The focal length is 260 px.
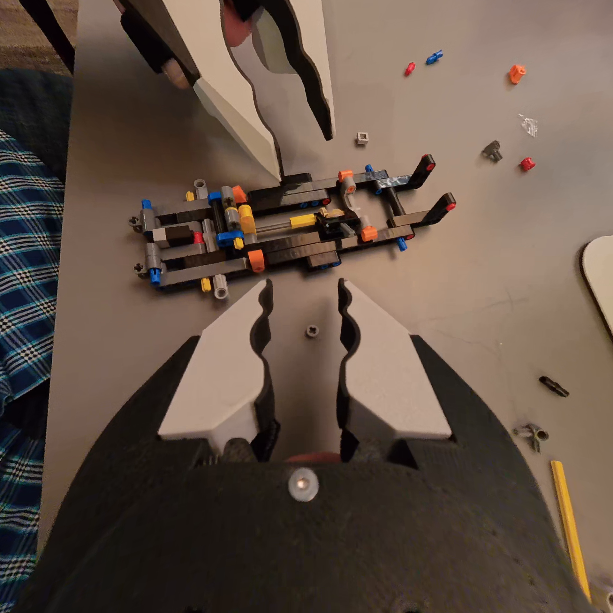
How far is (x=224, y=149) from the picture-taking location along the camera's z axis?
18.9cm

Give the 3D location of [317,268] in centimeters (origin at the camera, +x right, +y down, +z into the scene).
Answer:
(0.7, -2.4, 16.3)

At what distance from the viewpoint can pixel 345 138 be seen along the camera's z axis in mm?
203

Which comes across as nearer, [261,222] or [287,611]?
[287,611]

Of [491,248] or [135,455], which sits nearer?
[135,455]

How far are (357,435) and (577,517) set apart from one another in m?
0.18

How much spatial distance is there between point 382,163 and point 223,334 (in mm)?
185

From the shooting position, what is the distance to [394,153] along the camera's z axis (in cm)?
20.4

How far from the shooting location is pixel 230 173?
7.24 inches

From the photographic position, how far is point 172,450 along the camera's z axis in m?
0.06

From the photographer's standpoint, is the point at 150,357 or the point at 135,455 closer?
the point at 135,455

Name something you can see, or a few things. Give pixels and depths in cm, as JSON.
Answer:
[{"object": "black pin", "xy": [553, 387], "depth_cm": 16.2}, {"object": "small grey bush", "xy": [312, 330], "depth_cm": 16.1}, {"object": "yellow rod", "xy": [569, 527], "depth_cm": 14.2}]

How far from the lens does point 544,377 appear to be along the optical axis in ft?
0.54

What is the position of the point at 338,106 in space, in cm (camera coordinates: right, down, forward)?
(2.7, -16.5, 21.1)

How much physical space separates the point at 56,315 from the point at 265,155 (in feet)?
0.50

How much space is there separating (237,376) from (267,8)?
192 millimetres

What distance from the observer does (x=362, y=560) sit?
0.04 metres

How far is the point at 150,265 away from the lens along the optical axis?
142mm
